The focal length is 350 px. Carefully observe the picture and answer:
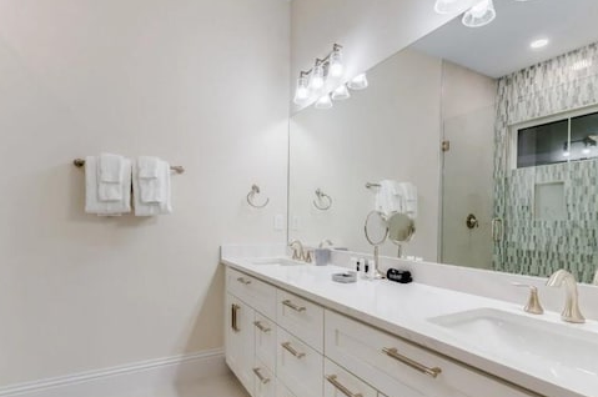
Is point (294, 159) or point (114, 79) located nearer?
point (114, 79)

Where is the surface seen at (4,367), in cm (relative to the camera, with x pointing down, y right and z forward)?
(94, -162, 188)

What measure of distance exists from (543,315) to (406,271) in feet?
2.12

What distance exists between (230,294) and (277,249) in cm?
54

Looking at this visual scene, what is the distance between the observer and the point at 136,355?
2.18 metres

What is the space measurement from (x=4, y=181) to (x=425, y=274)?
2260 millimetres

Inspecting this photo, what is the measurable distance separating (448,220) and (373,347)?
0.76 m

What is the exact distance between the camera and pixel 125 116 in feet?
7.34

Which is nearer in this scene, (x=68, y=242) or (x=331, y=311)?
(x=331, y=311)

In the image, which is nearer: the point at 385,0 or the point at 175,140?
the point at 385,0

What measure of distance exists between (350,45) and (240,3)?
3.33 ft

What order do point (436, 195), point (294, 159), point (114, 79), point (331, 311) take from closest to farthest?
point (331, 311) < point (436, 195) < point (114, 79) < point (294, 159)

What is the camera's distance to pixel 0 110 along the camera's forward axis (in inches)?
76.9

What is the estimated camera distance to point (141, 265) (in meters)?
2.22

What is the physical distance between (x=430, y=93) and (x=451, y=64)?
0.50ft

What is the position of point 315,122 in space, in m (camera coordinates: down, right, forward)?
(-0.53, 0.12, 2.52)

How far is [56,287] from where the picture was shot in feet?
6.62

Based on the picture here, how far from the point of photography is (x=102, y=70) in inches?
87.0

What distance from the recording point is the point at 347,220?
2.16 m

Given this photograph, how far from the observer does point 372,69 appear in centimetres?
200

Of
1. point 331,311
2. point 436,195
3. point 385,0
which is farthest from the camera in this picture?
point 385,0

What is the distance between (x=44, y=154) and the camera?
2.03m

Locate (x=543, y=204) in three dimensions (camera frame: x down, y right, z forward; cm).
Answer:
(2, 81, 113)
